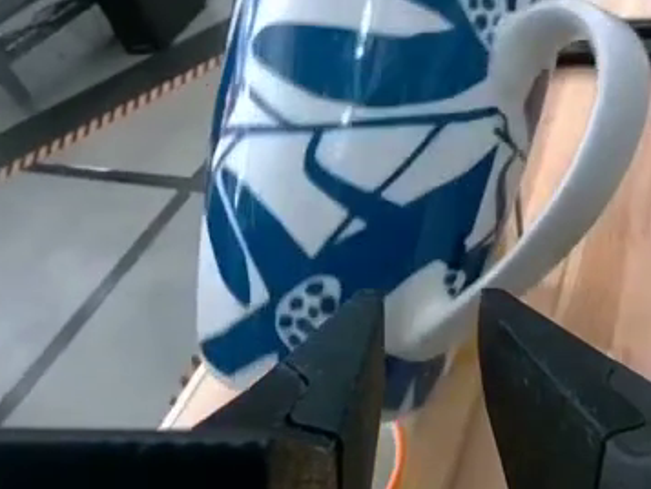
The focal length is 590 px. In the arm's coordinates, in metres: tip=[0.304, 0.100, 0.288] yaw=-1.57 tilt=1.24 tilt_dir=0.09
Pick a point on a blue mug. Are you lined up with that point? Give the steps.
Blue mug: pixel (365, 154)
Going straight down, the gripper lands at: (449, 348)
Error right in the picture: about -0.008 m
Error up in the picture: about 0.024 m
Picture right, in the arm's axes = (cos(yaw), sin(yaw)) = (cos(-1.57), sin(-1.57)) = (0.001, -1.000)
Picture up, in the arm's axes = (-sin(yaw), cos(yaw)) = (1.000, 0.001)
Move = error right * picture right + error up * picture up = -0.008 * (0.001, -1.000) + 0.024 * (1.000, 0.001) = (0.024, 0.008) m
Goal = tip + move = (0.304, 0.100) + (0.024, 0.008) = (0.328, 0.108) m
Distance to move = sqrt(0.024^2 + 0.008^2) = 0.025 m
Lined up (within 0.02 m)? 0.025 >= 0.02, so no
